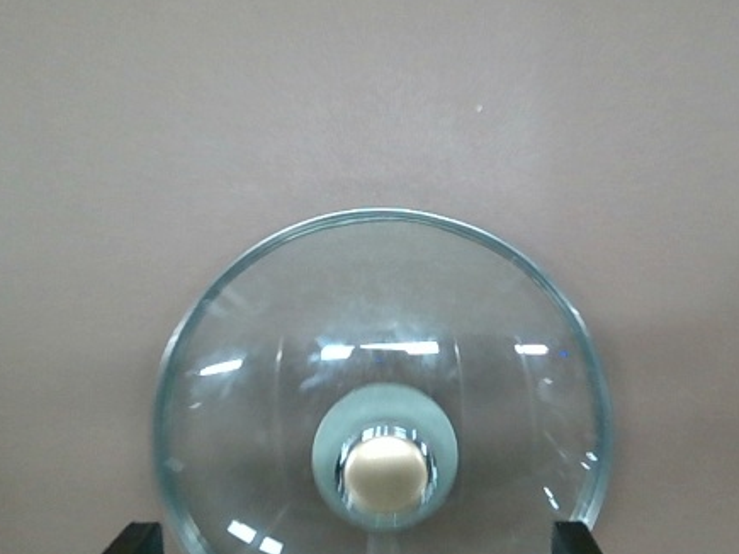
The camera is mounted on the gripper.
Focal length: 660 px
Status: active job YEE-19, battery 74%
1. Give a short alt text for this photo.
Glass lid on a plain surface
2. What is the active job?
The active job is YEE-19.
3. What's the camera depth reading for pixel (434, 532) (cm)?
The camera is 35 cm from pixel (434, 532).
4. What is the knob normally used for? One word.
Lifting
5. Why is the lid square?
The lid isn't square; it's round.
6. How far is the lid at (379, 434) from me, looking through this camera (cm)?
Roughly 31 cm.
